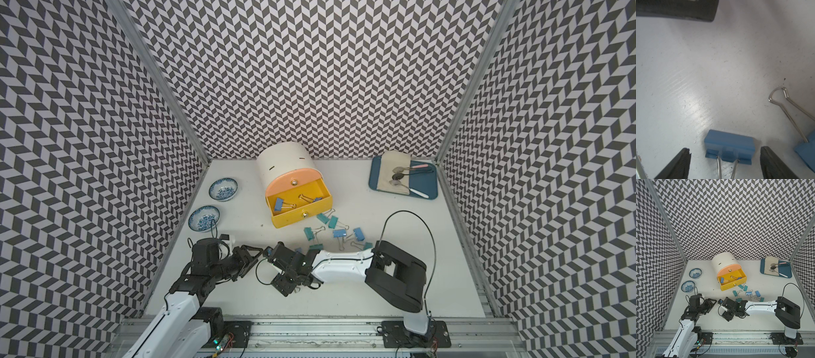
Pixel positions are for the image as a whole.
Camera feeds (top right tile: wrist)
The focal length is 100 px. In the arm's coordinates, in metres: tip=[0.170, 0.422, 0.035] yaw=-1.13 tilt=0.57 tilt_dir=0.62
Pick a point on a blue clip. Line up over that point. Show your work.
Blue clip: pixel (729, 145)
Spot straight below the gripper: (723, 148)
Error right in the image ≈ 0.006 m
Error up in the image ≈ 0.004 m
Image right, in the arm's axes = (cos(yaw), sin(yaw)) = (cos(-1.13), sin(-1.13)) = (0.427, -0.904)
Image up, in the arm's axes = (-sin(yaw), cos(yaw)) = (0.904, 0.427)
Move = error right × image right + error up × image up = 0.006 × (0.427, -0.904) + 0.004 × (0.904, 0.427) = (0.006, -0.004) m
Target = tip + move = (0.170, 0.422) + (0.006, -0.004) = (0.176, 0.418) m
Distance to move = √(0.006² + (-0.004)²) = 0.007 m
Already lined up (within 0.02 m)? 0.007 < 0.02, so yes
